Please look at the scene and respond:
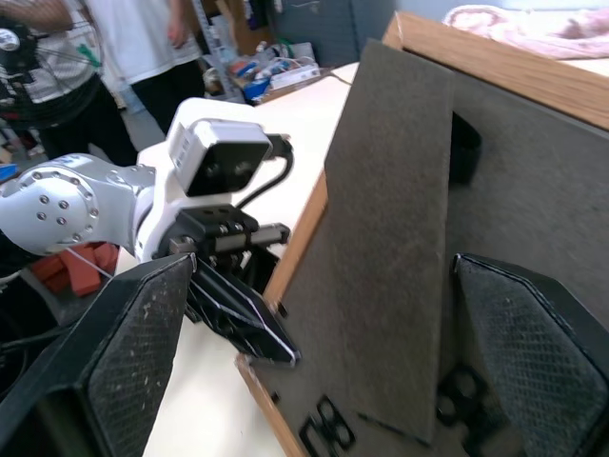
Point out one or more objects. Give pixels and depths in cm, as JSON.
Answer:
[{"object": "fold-out stand", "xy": [389, 238], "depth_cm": 10.9}]

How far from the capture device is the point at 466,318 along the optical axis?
10.0 centimetres

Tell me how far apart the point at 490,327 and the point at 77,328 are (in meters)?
0.084

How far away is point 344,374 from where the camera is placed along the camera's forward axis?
0.137m

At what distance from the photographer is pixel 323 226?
0.482ft

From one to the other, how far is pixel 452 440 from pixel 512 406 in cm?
4.1

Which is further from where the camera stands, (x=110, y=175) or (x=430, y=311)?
(x=110, y=175)

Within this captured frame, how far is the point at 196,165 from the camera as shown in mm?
181

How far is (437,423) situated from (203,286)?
4.38 inches

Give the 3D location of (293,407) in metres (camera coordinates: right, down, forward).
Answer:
(-0.003, 0.080, 0.166)

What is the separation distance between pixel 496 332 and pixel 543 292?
17 millimetres

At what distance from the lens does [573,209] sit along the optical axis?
0.295 feet

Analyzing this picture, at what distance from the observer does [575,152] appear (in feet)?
0.293

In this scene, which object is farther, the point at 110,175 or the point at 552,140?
the point at 110,175

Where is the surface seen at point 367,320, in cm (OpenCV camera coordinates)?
(2.2, 2.9, 11.9)

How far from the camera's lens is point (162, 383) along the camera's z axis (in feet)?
0.258

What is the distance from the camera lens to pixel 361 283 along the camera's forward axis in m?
0.120

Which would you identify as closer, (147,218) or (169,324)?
(169,324)
